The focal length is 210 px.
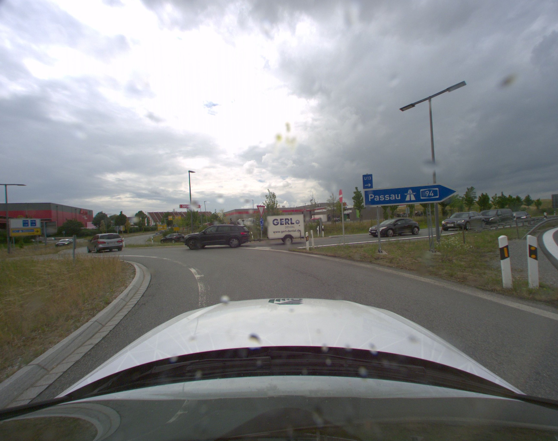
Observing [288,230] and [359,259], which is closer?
[359,259]

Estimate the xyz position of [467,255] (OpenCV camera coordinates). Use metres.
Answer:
(6.65, 1.29, 7.52)

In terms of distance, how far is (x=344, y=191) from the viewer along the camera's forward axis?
30.9 ft

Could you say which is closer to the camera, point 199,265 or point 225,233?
point 199,265

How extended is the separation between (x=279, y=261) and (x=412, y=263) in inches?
175

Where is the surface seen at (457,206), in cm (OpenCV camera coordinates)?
(4401, -318, 5265)

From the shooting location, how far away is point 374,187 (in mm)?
9284

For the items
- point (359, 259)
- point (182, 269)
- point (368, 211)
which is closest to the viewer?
point (182, 269)

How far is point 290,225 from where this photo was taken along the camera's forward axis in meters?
15.1

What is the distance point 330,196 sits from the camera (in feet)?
117

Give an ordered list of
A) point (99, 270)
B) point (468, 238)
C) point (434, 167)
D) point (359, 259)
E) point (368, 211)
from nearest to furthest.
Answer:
point (99, 270) → point (359, 259) → point (434, 167) → point (468, 238) → point (368, 211)

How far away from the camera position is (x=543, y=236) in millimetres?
10879

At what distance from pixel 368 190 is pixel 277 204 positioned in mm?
24855

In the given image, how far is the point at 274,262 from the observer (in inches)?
313

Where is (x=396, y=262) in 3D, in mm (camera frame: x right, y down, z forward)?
(3781, 1418, 6986)

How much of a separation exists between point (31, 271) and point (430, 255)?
1417 centimetres

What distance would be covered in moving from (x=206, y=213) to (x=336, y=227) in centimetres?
3481

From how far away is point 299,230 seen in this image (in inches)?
596

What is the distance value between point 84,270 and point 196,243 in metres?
7.72

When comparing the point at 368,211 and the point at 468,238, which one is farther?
the point at 368,211

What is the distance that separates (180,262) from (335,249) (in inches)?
284

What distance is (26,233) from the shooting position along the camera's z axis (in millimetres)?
19770

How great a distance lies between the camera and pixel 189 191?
20.3m
